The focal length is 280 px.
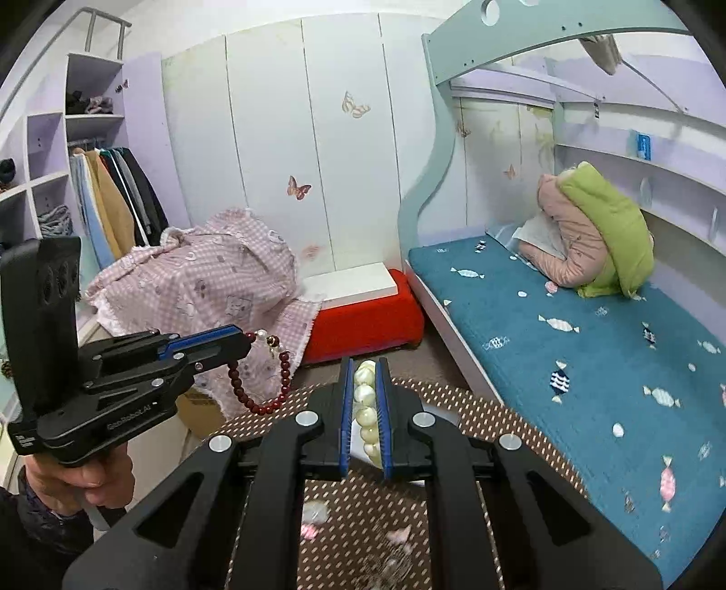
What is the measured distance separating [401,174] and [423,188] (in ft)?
0.458

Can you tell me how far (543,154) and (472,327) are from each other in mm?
1352

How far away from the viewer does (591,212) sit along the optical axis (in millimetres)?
842

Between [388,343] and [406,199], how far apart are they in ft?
2.496

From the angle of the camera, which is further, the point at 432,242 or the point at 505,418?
the point at 432,242

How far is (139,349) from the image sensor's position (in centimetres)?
14.0

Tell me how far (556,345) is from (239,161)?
1583 millimetres

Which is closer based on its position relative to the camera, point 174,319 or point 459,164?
point 174,319

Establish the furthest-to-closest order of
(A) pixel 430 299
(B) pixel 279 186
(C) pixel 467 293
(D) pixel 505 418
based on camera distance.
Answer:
(B) pixel 279 186 > (A) pixel 430 299 > (C) pixel 467 293 > (D) pixel 505 418

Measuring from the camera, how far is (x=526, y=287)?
1071mm

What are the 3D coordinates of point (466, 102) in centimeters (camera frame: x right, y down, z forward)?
(56.5, -104.9, 118.3)

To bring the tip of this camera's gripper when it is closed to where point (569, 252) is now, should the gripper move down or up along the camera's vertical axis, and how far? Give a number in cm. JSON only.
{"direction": "up", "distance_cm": 22.2}

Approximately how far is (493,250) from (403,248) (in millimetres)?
509

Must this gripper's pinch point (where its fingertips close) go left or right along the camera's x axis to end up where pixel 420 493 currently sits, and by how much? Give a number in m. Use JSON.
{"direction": "right", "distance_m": 0.061}

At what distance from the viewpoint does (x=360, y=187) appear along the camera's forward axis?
4.491 feet

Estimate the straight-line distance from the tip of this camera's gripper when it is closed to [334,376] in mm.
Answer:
1305

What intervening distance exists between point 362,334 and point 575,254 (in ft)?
3.460

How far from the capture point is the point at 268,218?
4.500ft

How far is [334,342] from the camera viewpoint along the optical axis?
135.0cm

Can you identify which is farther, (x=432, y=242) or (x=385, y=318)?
(x=432, y=242)

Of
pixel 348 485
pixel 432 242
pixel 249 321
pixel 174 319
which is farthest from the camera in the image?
pixel 432 242

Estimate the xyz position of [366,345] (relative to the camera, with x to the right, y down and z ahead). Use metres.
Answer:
(0.020, 0.251, 1.398)

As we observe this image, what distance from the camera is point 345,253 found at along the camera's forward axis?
5.030 feet

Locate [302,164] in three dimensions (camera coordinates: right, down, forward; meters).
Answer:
(-0.299, -0.656, 1.268)

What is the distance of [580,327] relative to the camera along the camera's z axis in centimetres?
79.5

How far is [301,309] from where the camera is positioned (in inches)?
50.26

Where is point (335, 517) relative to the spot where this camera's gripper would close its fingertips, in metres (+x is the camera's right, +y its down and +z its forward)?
(-0.033, 0.216, 0.116)
